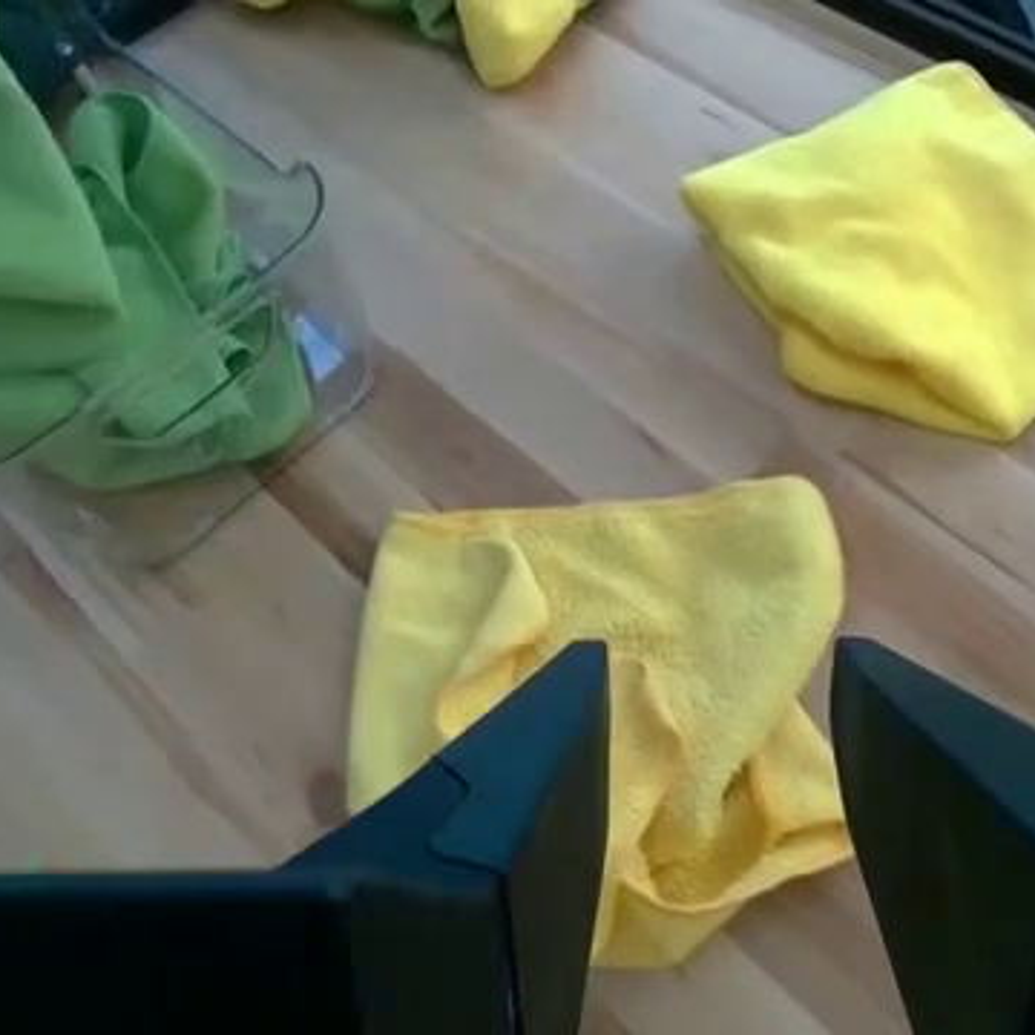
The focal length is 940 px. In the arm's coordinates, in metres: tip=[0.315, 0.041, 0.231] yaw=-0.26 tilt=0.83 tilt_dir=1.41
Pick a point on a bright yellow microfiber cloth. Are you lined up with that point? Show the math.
Bright yellow microfiber cloth: at (694, 579)
Going straight down, the gripper lands at: (749, 874)
Offset right in the image ≈ -0.017 m
Offset up in the image ≈ 0.114 m
Image right, in the arm's axes = (cos(yaw), sin(yaw)) = (cos(-0.26), sin(-0.26)) = (0.966, -0.257)
Image up, in the arm's axes = (-sin(yaw), cos(yaw)) = (0.257, 0.966)
Move = offset right · image right + offset up · image up = -0.017 · (0.966, -0.257) + 0.114 · (0.257, 0.966) = (0.013, 0.114) m
Target = tip + move = (0.315, 0.041) + (0.013, 0.114) = (0.328, 0.155) m
Length of the move = √(0.013² + 0.114²) = 0.115 m
Lined up (within 0.02 m)? 0.115 ≥ 0.02, so no
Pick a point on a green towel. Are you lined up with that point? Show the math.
Green towel: at (15, 268)
Going straight down, the gripper lands at: (749, 874)
Offset right in the image ≈ -0.221 m
Offset up in the image ≈ 0.168 m
Image right, in the arm's axes = (cos(yaw), sin(yaw)) = (cos(-0.26), sin(-0.26)) = (0.966, -0.257)
Image up, in the arm's axes = (-sin(yaw), cos(yaw)) = (0.257, 0.966)
Move = offset right · image right + offset up · image up = -0.221 · (0.966, -0.257) + 0.168 · (0.257, 0.966) = (-0.170, 0.219) m
Target = tip + move = (0.315, 0.041) + (-0.170, 0.219) = (0.145, 0.260) m
Length of the move = √((-0.170)² + 0.219²) = 0.277 m
Lined up (within 0.02 m)? 0.277 ≥ 0.02, so no
